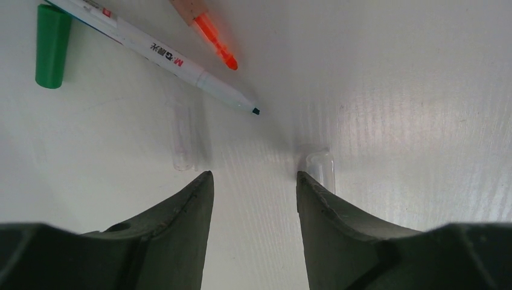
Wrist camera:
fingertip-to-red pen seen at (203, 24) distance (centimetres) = 8.3
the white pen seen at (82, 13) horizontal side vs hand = left
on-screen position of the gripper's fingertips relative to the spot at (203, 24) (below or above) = below
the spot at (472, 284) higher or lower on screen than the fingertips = lower
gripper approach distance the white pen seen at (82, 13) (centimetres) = 3.4
